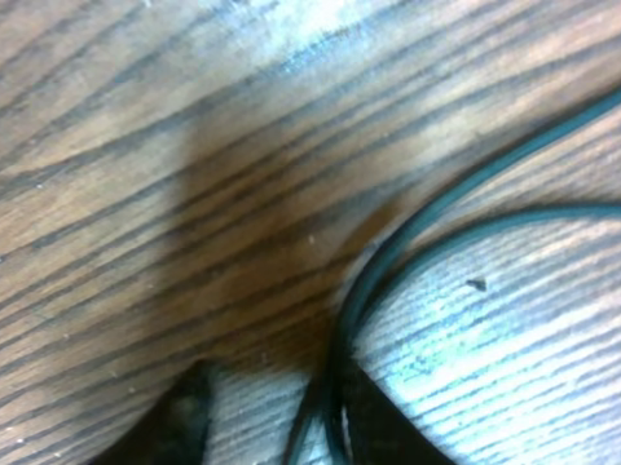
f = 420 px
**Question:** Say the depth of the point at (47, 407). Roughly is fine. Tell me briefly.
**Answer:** Around 10 centimeters.

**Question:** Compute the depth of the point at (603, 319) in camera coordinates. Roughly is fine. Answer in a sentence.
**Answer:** The point at (603, 319) sits about 10 centimeters away.

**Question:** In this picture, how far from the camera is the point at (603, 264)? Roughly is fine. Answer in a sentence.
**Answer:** The depth is 9 centimeters.

